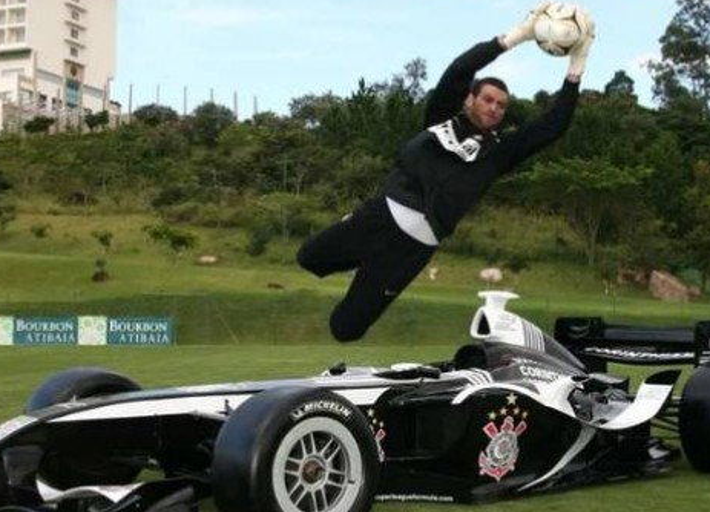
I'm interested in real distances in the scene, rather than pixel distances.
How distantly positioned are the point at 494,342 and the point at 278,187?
64.6 m

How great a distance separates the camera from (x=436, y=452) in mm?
6672

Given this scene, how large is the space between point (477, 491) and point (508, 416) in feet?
1.63

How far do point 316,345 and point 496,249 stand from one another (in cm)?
2605

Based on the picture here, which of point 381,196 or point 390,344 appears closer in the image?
point 381,196

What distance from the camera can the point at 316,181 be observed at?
70.8 metres

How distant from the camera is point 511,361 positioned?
24.0 ft

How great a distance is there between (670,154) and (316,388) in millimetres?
63589

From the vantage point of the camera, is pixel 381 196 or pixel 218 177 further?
pixel 218 177

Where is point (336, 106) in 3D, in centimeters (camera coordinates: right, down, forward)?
(-131, -1064, 7926)

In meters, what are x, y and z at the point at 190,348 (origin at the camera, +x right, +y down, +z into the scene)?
(-4.61, 2.61, 31.21)

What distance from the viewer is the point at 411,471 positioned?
6.60m

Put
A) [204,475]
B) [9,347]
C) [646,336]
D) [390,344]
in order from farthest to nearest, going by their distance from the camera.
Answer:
[390,344] > [9,347] > [646,336] > [204,475]

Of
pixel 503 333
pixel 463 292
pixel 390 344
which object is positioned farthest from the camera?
pixel 463 292

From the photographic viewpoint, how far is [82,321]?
3738cm

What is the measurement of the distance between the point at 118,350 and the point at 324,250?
82.4 feet

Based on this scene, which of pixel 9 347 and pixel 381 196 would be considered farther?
pixel 9 347

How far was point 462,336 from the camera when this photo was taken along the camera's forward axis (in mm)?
41264

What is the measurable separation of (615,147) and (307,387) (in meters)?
62.0

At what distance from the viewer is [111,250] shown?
61.5 meters

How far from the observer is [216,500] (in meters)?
5.37

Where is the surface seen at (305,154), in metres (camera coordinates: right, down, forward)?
(-3.20, -6.65, 72.63)

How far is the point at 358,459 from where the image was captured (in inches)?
223
